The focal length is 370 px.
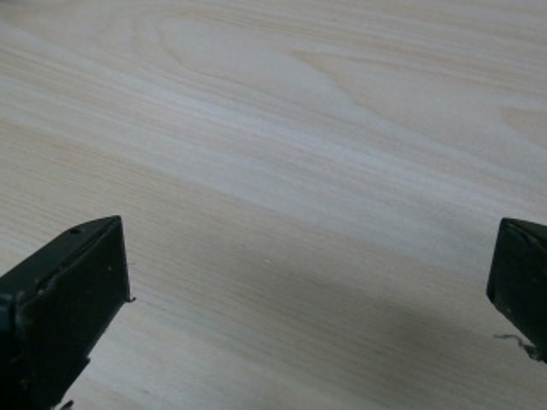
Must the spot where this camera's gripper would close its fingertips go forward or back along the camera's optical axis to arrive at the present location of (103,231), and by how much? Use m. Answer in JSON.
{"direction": "back", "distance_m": 0.033}

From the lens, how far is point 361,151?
14.5cm

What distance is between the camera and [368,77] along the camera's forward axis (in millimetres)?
154

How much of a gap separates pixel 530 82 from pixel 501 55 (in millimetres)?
16

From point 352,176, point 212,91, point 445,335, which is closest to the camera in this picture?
point 445,335

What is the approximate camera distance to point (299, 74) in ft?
0.52

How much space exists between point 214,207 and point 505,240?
0.325ft

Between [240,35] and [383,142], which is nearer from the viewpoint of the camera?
[383,142]

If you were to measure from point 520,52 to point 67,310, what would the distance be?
0.581 ft

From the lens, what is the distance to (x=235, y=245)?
0.464 ft

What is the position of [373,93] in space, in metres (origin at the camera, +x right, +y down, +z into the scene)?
(0.041, -0.046, 0.152)

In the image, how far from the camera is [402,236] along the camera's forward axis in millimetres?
133

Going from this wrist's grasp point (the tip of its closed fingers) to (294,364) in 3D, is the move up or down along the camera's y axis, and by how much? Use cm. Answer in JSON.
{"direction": "down", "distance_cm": 4.8}

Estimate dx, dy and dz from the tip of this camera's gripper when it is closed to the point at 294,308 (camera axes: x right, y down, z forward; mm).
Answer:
(-1, 30, 19)

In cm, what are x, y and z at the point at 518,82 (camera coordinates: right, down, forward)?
(9.6, -4.8, 14.4)

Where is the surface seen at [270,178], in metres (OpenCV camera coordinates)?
(-0.001, -0.010, 0.147)

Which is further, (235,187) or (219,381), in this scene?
(235,187)

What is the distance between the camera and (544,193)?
0.429 ft

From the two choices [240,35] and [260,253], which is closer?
[260,253]

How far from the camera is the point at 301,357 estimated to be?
0.415ft

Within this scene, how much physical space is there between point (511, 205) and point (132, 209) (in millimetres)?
144

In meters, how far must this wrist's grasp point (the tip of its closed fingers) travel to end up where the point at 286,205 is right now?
0.03

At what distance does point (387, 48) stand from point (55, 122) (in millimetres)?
152

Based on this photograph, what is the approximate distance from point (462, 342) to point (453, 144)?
0.07 meters

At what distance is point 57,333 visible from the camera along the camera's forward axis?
6.4cm

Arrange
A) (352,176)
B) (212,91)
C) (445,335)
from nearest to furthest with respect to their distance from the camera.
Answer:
1. (445,335)
2. (352,176)
3. (212,91)

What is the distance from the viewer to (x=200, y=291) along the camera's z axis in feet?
0.45
